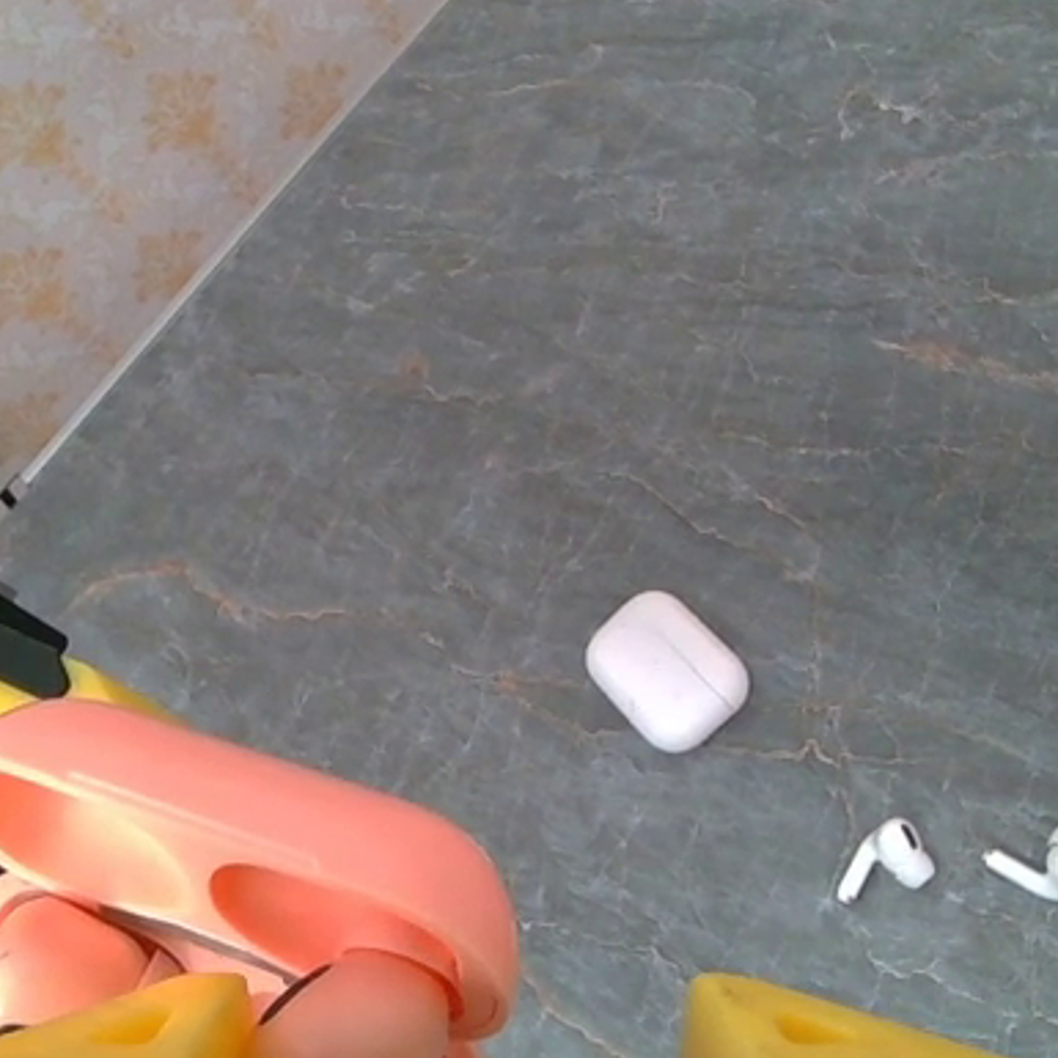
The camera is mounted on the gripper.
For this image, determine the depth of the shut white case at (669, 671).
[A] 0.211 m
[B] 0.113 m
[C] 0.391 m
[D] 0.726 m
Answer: C
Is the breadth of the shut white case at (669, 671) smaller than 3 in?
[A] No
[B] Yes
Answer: B
